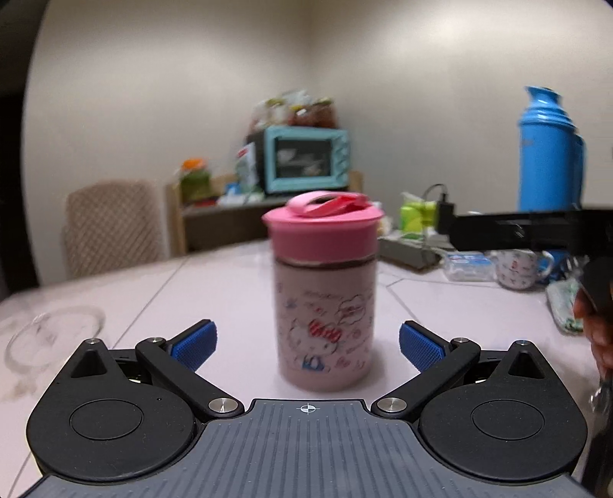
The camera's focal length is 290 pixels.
1. In terms of distance to the camera, which is greater: the surface at (276, 138) or the surface at (204, 256)?
The surface at (276, 138).
2. In terms of distance to the camera, which is greater: the surface at (381, 98) or the surface at (257, 93)?
The surface at (257, 93).
3. If I'm looking through this camera, how far away is the surface at (316, 154) (cm)? Roughly is fine. Write numbers in words.
One hundred thirty-two centimetres.
4. What's the camera's distance to the surface at (251, 165) (cm)? Roughly is fine. Write numbers in words.
One hundred twenty centimetres.
